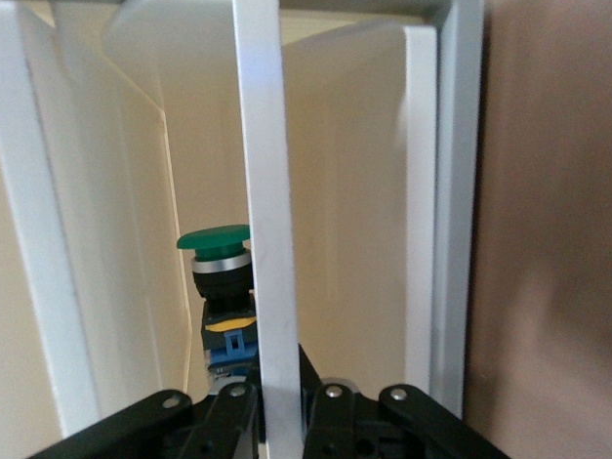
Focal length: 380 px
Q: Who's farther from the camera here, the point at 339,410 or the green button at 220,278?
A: green button at 220,278
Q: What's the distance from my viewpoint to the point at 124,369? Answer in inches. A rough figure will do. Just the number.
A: 7
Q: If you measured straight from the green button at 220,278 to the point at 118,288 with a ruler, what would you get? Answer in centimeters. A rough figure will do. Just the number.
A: 5
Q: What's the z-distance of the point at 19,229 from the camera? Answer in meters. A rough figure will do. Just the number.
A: 0.11
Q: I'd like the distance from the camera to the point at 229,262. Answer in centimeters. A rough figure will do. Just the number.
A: 19
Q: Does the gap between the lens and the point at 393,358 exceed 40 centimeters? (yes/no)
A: no
